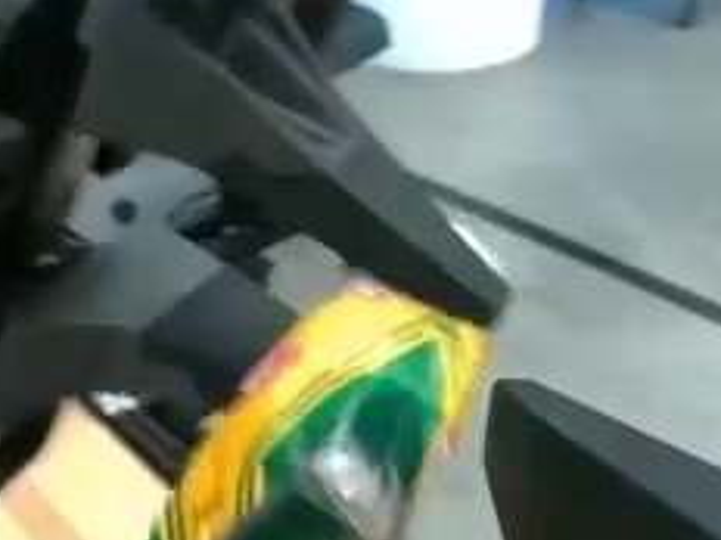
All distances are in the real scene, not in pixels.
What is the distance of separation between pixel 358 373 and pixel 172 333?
0.240ft

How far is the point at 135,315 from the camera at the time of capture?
19.4 centimetres

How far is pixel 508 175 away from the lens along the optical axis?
3.306 metres

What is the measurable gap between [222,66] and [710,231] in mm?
3009

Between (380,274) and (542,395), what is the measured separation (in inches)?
2.76

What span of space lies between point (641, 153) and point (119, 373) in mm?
3412

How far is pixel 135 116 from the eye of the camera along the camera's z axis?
6.52 inches

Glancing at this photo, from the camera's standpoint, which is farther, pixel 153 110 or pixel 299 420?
pixel 153 110

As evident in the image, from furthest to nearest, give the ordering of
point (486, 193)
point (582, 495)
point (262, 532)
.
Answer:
point (486, 193) → point (262, 532) → point (582, 495)

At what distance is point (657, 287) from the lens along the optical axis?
276.6cm

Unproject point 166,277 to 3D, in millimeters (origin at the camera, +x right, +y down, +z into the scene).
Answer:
(-40, 2, 204)

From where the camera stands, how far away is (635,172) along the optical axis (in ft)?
10.973

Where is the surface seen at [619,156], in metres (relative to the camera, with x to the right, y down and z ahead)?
(0.792, -0.363, 3.432)

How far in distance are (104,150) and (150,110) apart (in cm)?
3.1

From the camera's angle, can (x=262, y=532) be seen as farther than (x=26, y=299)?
No

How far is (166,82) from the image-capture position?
163mm

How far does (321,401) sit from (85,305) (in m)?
0.082

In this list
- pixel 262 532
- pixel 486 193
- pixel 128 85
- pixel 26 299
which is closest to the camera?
pixel 262 532

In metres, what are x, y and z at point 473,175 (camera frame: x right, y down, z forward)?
(0.335, -0.299, 3.300)

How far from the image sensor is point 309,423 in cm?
12.1

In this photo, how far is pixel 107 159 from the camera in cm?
19.3

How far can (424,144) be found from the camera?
3.482m

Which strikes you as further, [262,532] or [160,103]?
[160,103]
